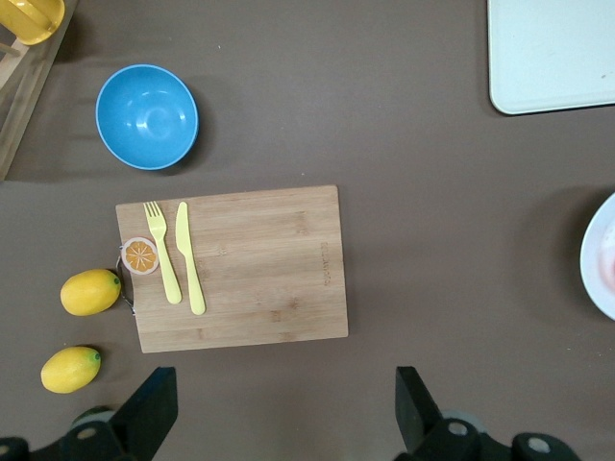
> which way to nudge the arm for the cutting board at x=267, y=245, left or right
Left.
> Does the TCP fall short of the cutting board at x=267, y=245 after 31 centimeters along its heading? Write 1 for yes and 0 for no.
1
